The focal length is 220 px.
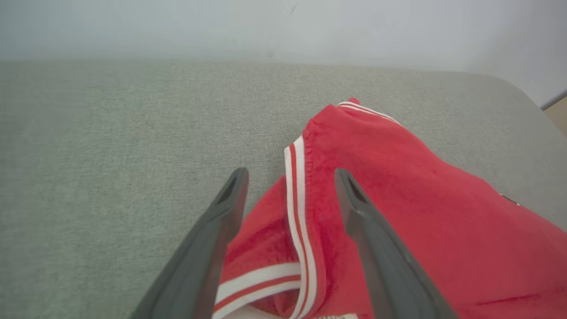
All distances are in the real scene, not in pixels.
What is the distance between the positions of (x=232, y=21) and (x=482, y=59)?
25.80 inches

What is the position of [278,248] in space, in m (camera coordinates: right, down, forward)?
(-0.003, 0.060, 0.137)

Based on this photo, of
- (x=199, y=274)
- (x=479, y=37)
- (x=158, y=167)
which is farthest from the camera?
(x=479, y=37)

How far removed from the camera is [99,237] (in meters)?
0.14

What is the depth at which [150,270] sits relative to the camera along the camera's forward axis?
14.0cm

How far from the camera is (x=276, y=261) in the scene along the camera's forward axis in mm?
133

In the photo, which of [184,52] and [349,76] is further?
[184,52]

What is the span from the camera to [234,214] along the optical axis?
0.08m

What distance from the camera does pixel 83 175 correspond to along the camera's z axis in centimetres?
16.4

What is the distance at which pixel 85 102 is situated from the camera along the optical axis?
203 mm

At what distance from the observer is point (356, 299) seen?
0.13 meters

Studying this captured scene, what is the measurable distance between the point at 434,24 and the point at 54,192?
0.66 meters

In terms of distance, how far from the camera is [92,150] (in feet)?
0.58

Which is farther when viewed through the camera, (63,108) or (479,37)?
(479,37)

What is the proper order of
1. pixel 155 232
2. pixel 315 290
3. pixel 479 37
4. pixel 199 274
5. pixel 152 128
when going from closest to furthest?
pixel 199 274 < pixel 315 290 < pixel 155 232 < pixel 152 128 < pixel 479 37

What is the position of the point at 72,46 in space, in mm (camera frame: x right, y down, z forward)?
(-362, -187, 356)

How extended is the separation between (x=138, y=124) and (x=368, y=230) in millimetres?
212

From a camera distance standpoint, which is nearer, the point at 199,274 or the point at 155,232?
the point at 199,274

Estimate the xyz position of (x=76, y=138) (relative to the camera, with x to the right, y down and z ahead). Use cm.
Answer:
(-17.6, -1.3, 17.9)

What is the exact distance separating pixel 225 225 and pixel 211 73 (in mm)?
236

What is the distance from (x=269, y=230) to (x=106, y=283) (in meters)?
0.11

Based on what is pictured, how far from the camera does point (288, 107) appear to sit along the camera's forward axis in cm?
25.6

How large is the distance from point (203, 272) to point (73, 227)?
14.7cm
